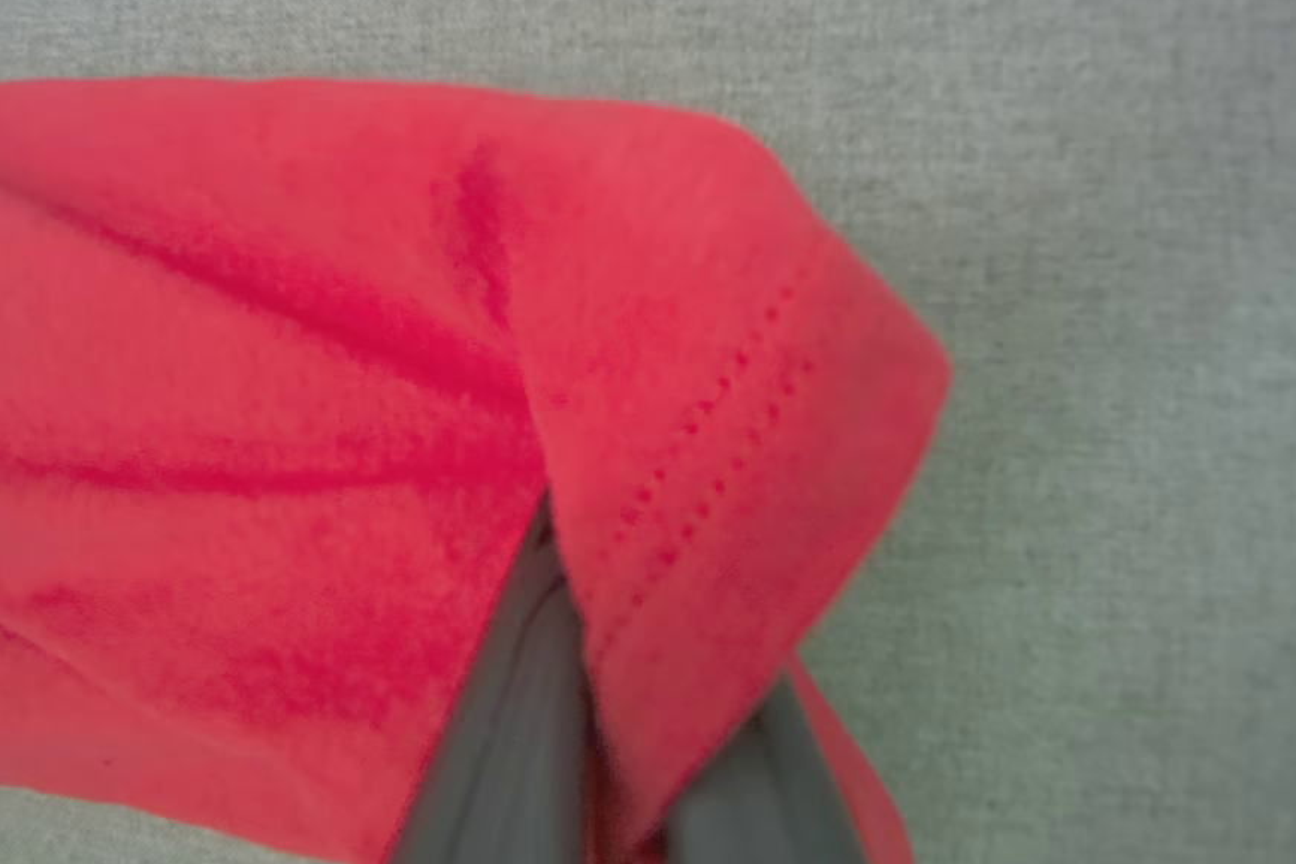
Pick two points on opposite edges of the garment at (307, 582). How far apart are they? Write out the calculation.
Real span ~ 13.7 cm
Edge pixels: (307, 81), (307, 854)
Span in the image = 854 - 81 = 773 px
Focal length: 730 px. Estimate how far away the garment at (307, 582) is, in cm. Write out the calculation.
Distance = focal length * real span / span in the image = 730 * 13.7 / 773 = 12.9 cm
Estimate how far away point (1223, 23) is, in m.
0.111
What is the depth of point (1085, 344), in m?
0.112
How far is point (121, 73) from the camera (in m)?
0.134
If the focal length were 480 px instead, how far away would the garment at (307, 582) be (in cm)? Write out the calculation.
Distance = focal length * real span / span in the image = 480 * 13.7 / 773 = 8.5 cm
